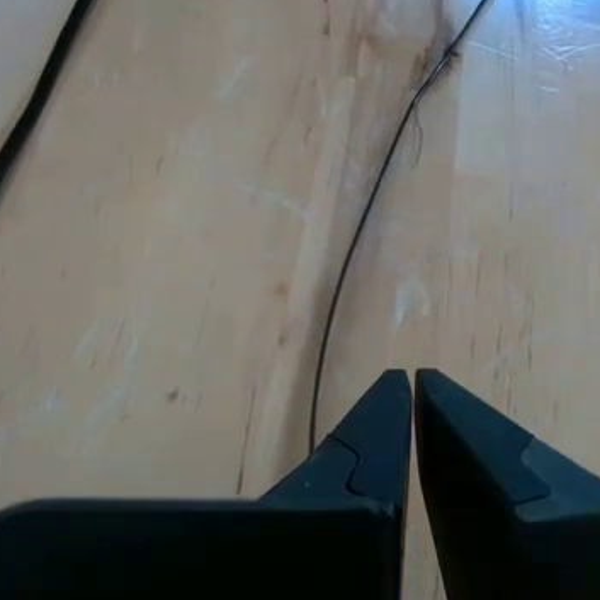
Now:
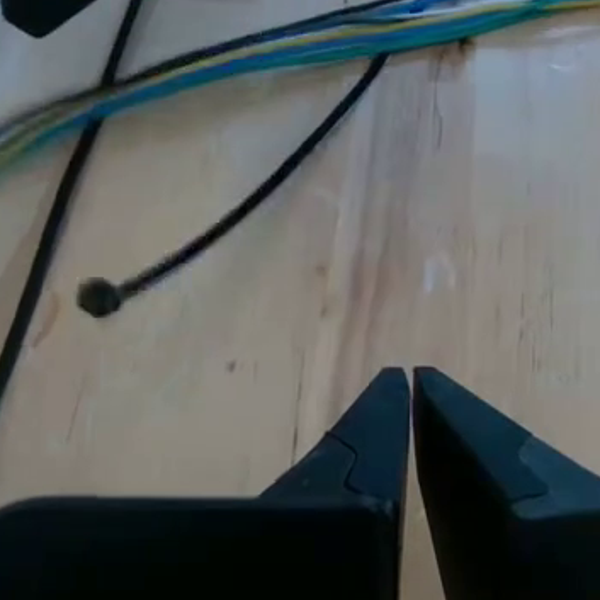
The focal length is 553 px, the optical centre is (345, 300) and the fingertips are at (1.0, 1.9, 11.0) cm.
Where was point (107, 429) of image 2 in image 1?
[20, 463]
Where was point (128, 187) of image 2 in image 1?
[66, 187]
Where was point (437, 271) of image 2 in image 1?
[410, 298]
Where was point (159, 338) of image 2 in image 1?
[91, 361]
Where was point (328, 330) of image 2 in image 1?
[286, 359]
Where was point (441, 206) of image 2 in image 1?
[416, 226]
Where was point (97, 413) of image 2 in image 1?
[9, 445]
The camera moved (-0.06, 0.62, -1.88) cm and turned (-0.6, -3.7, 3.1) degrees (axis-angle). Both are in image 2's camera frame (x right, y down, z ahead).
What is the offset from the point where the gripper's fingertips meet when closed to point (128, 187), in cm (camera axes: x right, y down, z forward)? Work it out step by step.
In image 1: (66, 187)
Lens distortion: small
Corrected for the turn = (66, 187) rotated by (0.6, 3.7, -3.1) degrees = (103, 198)
Shift in x = 103 - 128 = -25 px
Pixels from centre = 103 - 345 = -242 px
Depth = (focal length * move right - pixels from centre * move ahead) / shift = (553 * (-0.06) - (-242) * (-1.88)) / (-25) = (-33.18 - 454.96) / (-25) = -488.14 / (-25) = 19.5 cm
Right of the camera = (x - centre x) * depth / focal length = (128 - 345) * 19.5 / 553 = -7.7 cm
Down from the camera = (y - centre y) * depth / focal length = (187 - 300) * 19.5 / 553 = -4.0 cm
Offset = (right, down, depth) - fingertips = (-7.7, -4.0, 19.5) - (1.0, 1.9, 11.0) = (-8.7, -5.9, 8.5) cm
Is that point where the fingertips would close? no
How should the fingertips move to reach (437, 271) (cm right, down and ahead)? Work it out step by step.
In image 1: (410, 298)
Lens distortion: small
Corrected for the turn = (410, 298) rotated by (0.6, 3.7, -3.1) degrees = (446, 288)
Shift in y = 288 - 271 = 17 px
Pixels from centre = 288 - 300 = -12 px
Depth = (focal length * move down - pixels from centre * move ahead) / shift = (553 * 0.62 - (-12) * (-1.88)) / 17 = (342.86 - 22.56) / 17 = 320.3 / 17 = 18.8 cm
Right of the camera = (x - centre x) * depth / focal length = (437 - 345) * 18.8 / 553 = 3.1 cm
Down from the camera = (y - centre y) * depth / focal length = (271 - 300) * 18.8 / 553 = -1.0 cm
Offset = (right, down, depth) - fingertips = (3.1, -1.0, 18.8) - (1.0, 1.9, 11.0) = (2.1, -2.9, 7.8) cm
Is that point where the fingertips would close? no
